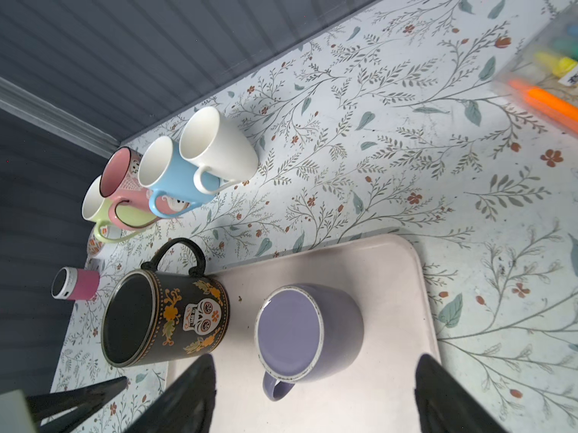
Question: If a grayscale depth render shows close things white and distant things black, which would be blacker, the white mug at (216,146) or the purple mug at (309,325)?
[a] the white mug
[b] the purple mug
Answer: a

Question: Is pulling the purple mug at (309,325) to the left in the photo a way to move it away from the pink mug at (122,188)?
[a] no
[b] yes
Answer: a

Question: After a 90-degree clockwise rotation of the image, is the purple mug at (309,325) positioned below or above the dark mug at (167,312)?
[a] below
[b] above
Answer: a

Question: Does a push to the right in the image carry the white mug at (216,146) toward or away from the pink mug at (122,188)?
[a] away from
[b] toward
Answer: a

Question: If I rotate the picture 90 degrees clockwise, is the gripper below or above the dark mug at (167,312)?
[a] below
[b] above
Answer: a

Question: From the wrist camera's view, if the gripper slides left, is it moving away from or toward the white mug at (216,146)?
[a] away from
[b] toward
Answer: b

